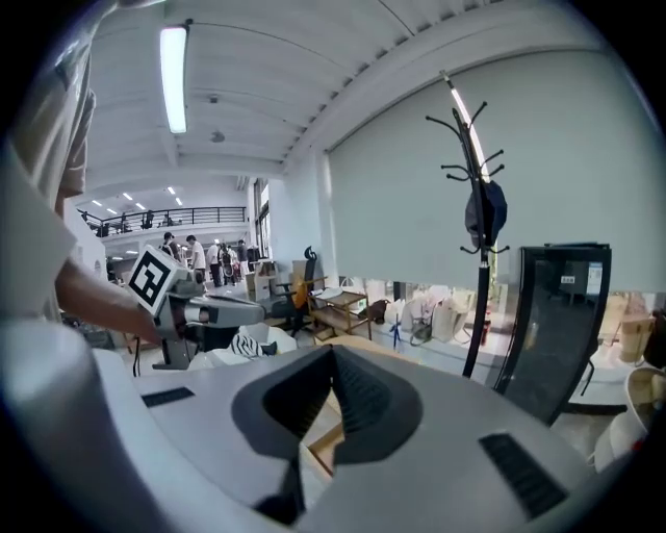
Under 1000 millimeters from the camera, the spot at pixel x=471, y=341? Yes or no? yes
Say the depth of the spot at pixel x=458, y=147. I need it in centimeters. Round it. 83 centimeters
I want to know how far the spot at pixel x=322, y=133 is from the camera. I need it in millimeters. 1743 millimeters
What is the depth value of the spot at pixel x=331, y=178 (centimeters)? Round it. 207 centimeters
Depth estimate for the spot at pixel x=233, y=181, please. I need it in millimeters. 5877 millimeters
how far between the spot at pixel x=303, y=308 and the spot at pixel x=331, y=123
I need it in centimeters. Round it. 237 centimeters
